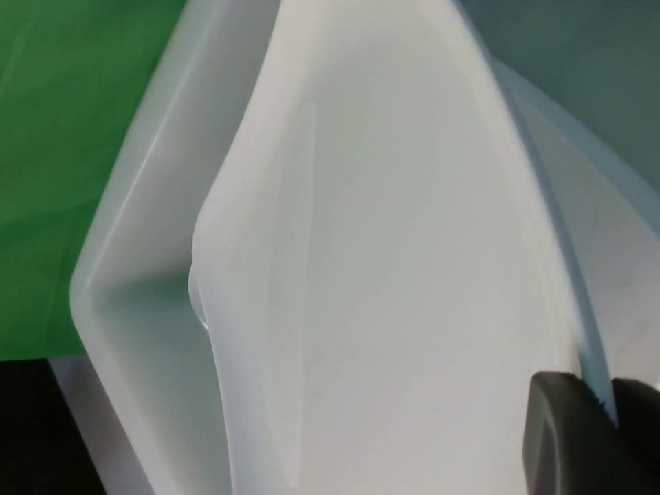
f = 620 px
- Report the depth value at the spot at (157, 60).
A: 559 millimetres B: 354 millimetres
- B
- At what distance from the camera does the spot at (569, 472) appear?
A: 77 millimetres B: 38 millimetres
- A
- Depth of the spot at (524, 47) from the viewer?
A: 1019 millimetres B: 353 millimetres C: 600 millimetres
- B
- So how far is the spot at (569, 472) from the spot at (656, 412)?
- 18 millimetres
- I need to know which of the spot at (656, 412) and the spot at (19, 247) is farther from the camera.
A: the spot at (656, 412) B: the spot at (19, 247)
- B
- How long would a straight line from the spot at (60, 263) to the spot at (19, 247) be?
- 31 millimetres
